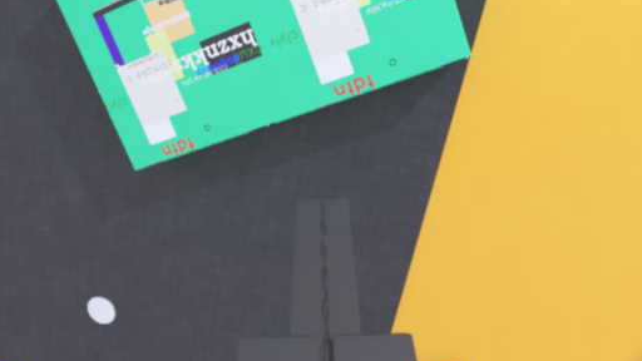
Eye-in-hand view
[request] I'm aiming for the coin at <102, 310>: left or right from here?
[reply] Left.
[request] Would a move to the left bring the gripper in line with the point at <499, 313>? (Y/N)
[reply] N.
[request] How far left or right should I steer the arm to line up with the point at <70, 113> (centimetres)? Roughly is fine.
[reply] 17 centimetres to the left.
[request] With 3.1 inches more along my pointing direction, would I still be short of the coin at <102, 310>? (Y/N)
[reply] Y.
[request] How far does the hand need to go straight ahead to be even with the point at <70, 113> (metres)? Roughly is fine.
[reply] About 0.15 metres.
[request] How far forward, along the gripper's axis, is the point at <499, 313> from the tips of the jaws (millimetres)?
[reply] About 62 millimetres.
